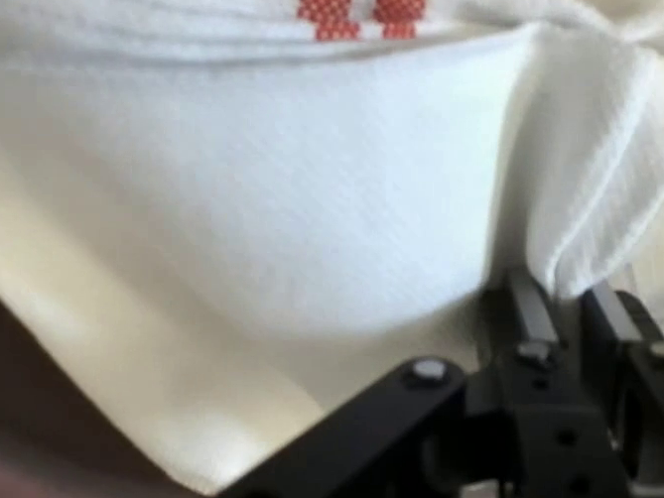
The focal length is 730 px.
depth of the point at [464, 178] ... 0.149 metres.
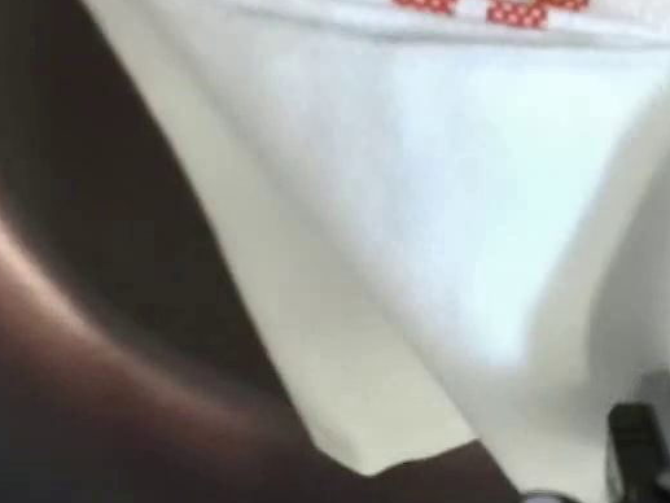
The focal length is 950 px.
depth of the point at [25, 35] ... 0.236 metres.
